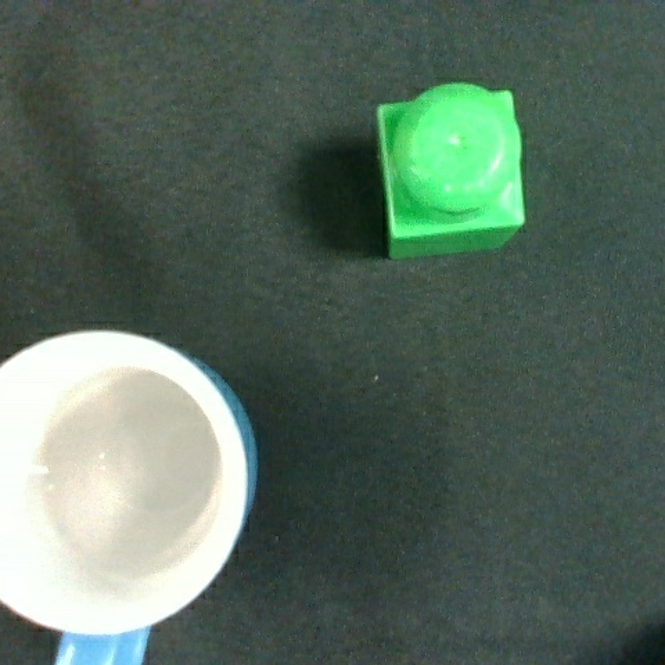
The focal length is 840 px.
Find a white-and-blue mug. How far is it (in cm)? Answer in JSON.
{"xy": [96, 478], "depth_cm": 21.3}
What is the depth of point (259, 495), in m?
0.228
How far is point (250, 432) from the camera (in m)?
0.195
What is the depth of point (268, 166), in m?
0.230
